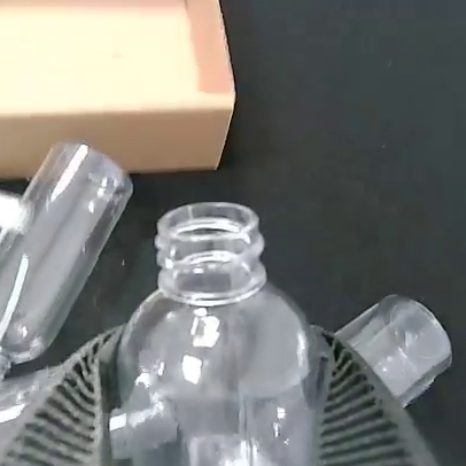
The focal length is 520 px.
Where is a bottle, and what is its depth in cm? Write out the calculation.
Location: (29, 280)
Opposite edges: (2, 230), (85, 281)
Span in pixels = sqrt((85 - 2)^2 + (281 - 230)^2) = 97 px
Actual span ≈ 4.5 cm
Depth = focal length * actual span / span in pixels = 520 * 4.5 / 97 = 24.1 cm
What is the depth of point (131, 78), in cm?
30.6
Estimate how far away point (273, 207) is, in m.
0.284
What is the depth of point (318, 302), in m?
0.261
